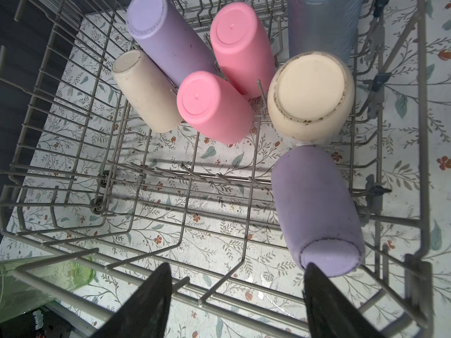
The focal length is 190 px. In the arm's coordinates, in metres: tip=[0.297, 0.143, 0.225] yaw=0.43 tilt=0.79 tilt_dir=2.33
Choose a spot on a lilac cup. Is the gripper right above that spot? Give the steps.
Lilac cup: pixel (320, 224)
Where the gripper would land: (279, 237)
Error right in the picture ≈ 0.047 m
Error up in the picture ≈ 0.020 m
Picture right, in the arm's axes = (cos(yaw), sin(yaw)) = (cos(0.43), sin(0.43)) = (0.909, 0.417)
Picture up, in the arm's axes = (-sin(yaw), cos(yaw)) = (-0.417, 0.909)
Move = error right × picture right + error up × picture up = 0.047 × (0.909, 0.417) + 0.020 × (-0.417, 0.909) = (0.034, 0.038) m
Target = tip + move = (0.297, 0.143) + (0.034, 0.038) = (0.331, 0.181) m
Distance to move = √(0.034² + 0.038²) = 0.051 m
Lined up (within 0.02 m)? 0.051 ≥ 0.02, so no
